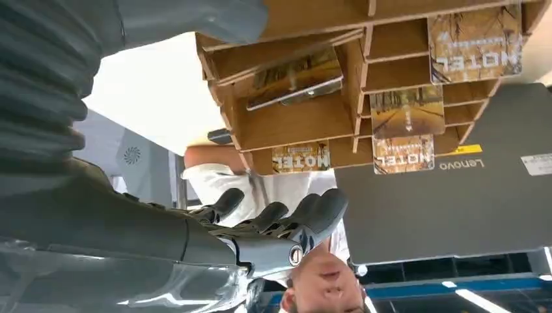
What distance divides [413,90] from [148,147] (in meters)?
1.450

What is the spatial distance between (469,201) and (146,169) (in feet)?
4.614

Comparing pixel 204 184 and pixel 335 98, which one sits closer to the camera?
pixel 335 98

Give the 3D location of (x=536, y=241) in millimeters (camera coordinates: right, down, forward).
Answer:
(313, 100, 336)

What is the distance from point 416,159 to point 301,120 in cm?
11.0

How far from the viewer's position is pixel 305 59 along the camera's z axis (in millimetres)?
171

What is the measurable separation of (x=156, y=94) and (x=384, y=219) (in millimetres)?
352

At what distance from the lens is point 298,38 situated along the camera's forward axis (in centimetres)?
17.2

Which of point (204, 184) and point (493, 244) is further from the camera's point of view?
point (204, 184)

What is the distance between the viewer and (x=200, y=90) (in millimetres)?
403

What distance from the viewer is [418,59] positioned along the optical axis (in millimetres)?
201

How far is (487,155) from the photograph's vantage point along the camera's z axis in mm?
393

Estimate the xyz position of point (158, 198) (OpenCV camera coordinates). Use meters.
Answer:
(-0.610, 0.206, 1.453)

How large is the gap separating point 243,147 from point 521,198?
37.1 centimetres

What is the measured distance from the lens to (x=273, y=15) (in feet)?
0.535

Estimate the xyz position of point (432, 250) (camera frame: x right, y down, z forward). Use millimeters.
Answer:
(191, 112, 342)

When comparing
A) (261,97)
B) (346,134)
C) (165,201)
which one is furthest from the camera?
(165,201)

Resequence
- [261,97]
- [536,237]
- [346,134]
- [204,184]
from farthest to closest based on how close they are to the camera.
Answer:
1. [204,184]
2. [536,237]
3. [346,134]
4. [261,97]

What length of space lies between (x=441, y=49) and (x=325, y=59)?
0.075 metres

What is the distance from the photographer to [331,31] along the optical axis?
0.521 feet

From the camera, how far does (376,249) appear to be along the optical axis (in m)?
0.349

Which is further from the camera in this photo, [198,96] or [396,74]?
[198,96]

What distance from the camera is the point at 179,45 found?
31.2 cm
